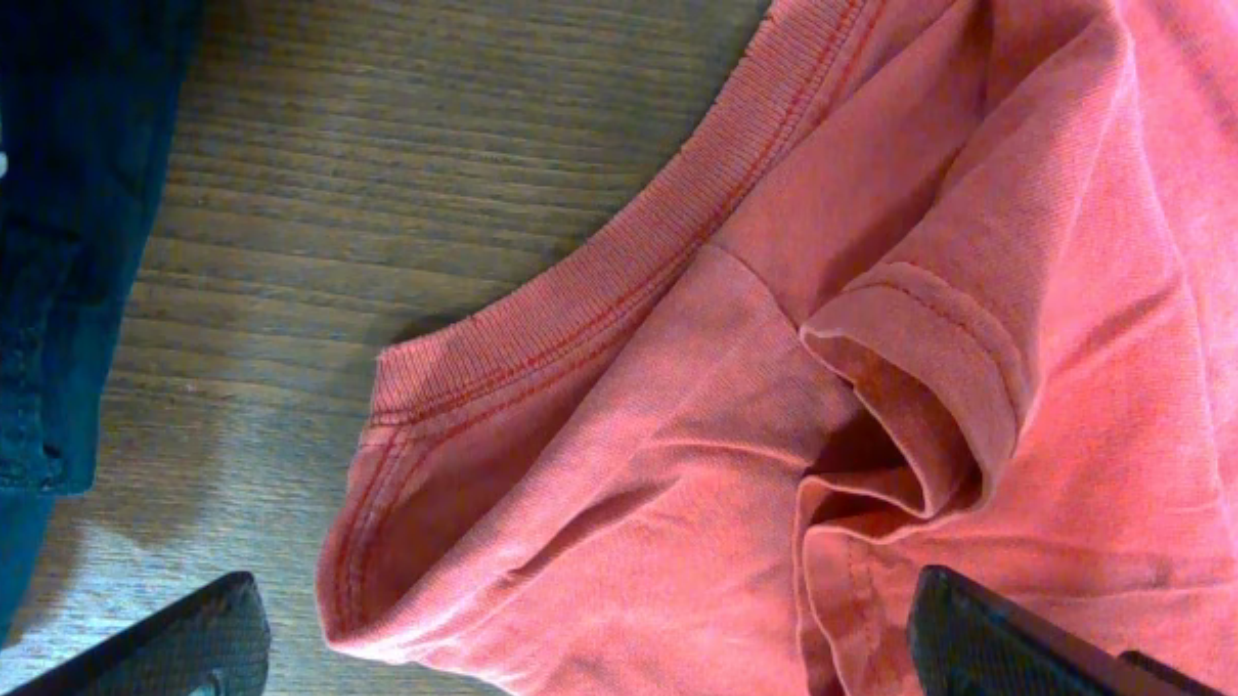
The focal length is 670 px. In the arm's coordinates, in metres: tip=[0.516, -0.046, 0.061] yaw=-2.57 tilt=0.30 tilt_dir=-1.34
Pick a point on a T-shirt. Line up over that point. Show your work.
T-shirt: at (870, 367)
Spot straight below the gripper: (565, 486)
Gap right in the picture: about 0.060 m
Gap up in the picture: about 0.027 m
Picture right, in the arm's axes = (cos(yaw), sin(yaw)) = (cos(-2.57), sin(-2.57)) = (-0.841, -0.541)
Picture up, in the arm's axes = (-sin(yaw), cos(yaw)) = (0.541, -0.841)
Move = gap right * picture right + gap up * picture up = 0.060 * (-0.841, -0.541) + 0.027 * (0.541, -0.841) = (-0.036, -0.055) m
Target = tip + move = (0.516, -0.046) + (-0.036, -0.055) = (0.480, -0.101) m
Distance to move = sqrt((-0.036)^2 + (-0.055)^2) = 0.066 m
Already lined up (within 0.02 m)? 0.066 >= 0.02, so no
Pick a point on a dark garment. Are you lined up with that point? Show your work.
Dark garment: at (93, 54)
Spot straight below the gripper: (565, 486)
Gap right in the picture: about -0.081 m
Gap up in the picture: about 0.082 m
Picture right, in the arm's axes = (cos(yaw), sin(yaw)) = (cos(-2.57), sin(-2.57)) = (-0.841, -0.541)
Picture up, in the arm's axes = (-sin(yaw), cos(yaw)) = (0.541, -0.841)
Move = gap right * picture right + gap up * picture up = -0.081 * (-0.841, -0.541) + 0.082 * (0.541, -0.841) = (0.112, -0.025) m
Target = tip + move = (0.516, -0.046) + (0.112, -0.025) = (0.628, -0.071) m
Distance to move = sqrt(0.112^2 + (-0.025)^2) = 0.115 m
Lined up (within 0.02 m)? 0.115 >= 0.02, so no
